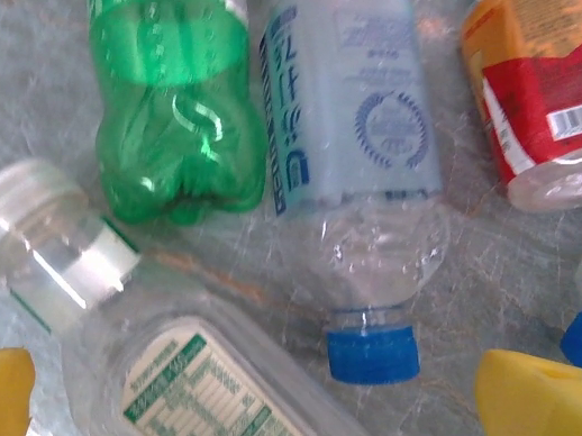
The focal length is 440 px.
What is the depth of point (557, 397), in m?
0.071
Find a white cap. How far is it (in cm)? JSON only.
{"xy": [29, 183], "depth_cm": 14.3}
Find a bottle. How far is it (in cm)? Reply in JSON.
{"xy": [181, 136], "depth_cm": 14.0}
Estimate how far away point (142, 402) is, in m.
0.119
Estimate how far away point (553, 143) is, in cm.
16.4
